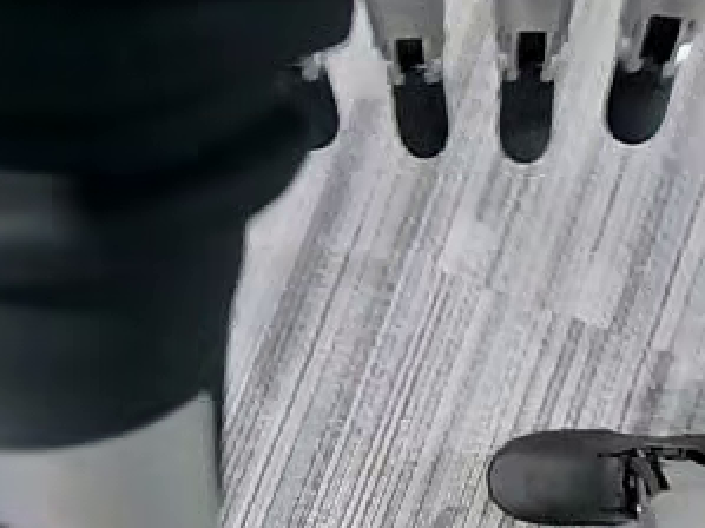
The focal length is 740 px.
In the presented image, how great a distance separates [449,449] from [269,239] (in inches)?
8.39

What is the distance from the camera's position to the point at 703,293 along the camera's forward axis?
50.4 centimetres

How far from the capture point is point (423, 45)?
0.161 m

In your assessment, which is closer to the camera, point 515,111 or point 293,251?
point 515,111

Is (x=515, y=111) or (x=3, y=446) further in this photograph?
(x=515, y=111)

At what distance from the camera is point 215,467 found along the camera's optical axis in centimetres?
8.6

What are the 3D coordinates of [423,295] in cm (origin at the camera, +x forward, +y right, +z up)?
(55.5, 5.3, -2.3)

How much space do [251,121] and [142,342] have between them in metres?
0.021

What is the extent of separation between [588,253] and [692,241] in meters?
0.075

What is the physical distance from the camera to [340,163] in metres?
0.591

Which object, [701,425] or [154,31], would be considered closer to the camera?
[154,31]

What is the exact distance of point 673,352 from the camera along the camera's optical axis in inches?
19.72

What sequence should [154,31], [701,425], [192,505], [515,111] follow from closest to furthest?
[154,31] < [192,505] < [515,111] < [701,425]

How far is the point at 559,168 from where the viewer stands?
54.6 centimetres

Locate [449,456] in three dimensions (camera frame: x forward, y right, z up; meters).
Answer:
(0.527, 0.069, -0.139)

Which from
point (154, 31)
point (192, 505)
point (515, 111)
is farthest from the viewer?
point (515, 111)

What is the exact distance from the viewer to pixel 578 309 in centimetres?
52.3

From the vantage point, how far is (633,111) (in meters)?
0.175

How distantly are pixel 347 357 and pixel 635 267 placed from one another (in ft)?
0.733

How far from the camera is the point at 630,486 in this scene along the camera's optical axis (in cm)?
45.7

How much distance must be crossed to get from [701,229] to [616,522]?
0.713 feet

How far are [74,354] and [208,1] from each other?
1.17 inches

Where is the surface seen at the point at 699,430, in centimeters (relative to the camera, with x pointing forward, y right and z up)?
(48.7, 24.1, -11.6)
